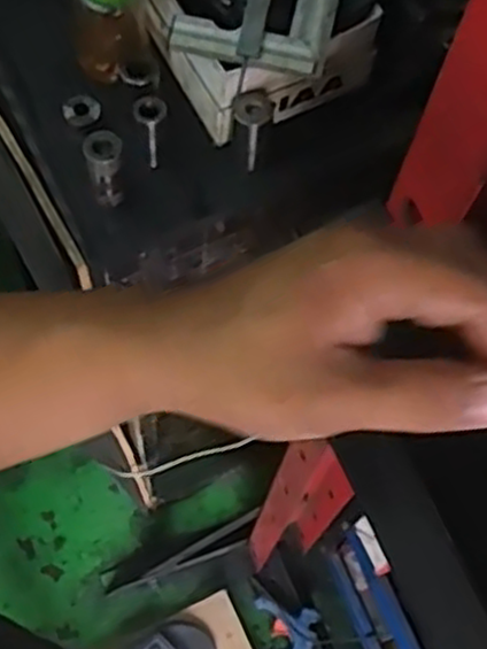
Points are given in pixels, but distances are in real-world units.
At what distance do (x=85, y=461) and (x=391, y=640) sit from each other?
60.1cm

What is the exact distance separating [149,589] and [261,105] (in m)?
0.991

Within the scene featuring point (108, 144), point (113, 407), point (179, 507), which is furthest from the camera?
point (179, 507)

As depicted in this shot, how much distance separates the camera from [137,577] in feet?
4.498

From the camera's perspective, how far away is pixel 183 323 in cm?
30.2

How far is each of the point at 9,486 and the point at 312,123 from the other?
1.007 metres

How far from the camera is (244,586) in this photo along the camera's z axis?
4.605 ft

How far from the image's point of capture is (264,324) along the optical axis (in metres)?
0.288

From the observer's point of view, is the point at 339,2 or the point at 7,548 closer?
the point at 339,2

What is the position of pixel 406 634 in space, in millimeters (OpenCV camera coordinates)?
(246, 471, 1248)

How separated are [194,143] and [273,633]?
3.171 feet

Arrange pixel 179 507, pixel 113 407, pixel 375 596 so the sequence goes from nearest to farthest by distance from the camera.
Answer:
pixel 113 407
pixel 375 596
pixel 179 507

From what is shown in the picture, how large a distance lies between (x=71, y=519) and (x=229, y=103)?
1004mm

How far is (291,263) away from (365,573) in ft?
3.690

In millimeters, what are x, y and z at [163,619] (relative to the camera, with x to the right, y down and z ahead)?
(-134, 496, 1362)

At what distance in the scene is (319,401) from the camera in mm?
281

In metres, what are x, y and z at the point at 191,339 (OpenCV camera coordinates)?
(-0.019, 0.006, 0.298)

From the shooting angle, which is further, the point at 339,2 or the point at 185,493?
the point at 185,493

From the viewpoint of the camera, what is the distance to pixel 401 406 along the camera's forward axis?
283 millimetres

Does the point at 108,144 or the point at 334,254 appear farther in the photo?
the point at 108,144

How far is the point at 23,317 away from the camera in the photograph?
335 mm

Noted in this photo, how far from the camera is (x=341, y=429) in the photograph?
0.947 ft

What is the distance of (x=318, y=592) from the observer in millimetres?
1406
